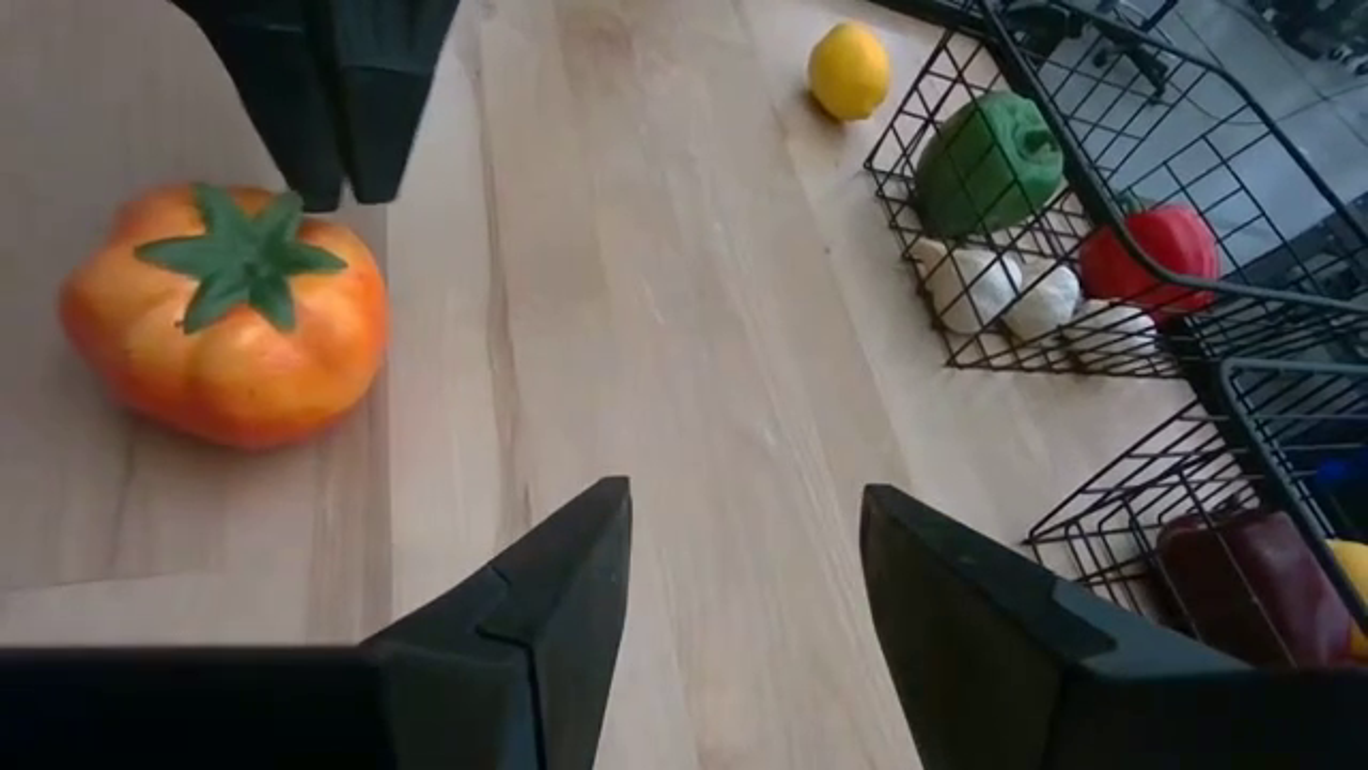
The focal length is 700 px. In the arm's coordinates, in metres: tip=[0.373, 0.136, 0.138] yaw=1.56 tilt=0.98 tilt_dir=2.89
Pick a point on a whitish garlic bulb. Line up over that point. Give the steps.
Whitish garlic bulb: at (1042, 311)
Spot straight below the gripper: (567, 683)
Gap right in the picture ≈ 0.250 m
Gap up in the picture ≈ 0.211 m
Picture right, in the arm's axes = (cos(yaw), sin(yaw)) = (cos(1.56), sin(1.56)) = (0.011, 1.000)
Picture up, in the arm's axes = (-sin(yaw), cos(yaw)) = (-1.000, 0.011)
Move = gap right × picture right + gap up × picture up = 0.250 × (0.011, 1.000) + 0.211 × (-1.000, 0.011) = (-0.208, 0.252) m
Goal = tip + move = (0.373, 0.136) + (-0.208, 0.252) = (0.165, 0.388) m
Length of the move = √((-0.208)² + 0.252²) = 0.327 m
Lined up already (within 0.02 m)? 0.327 ≥ 0.02, so no
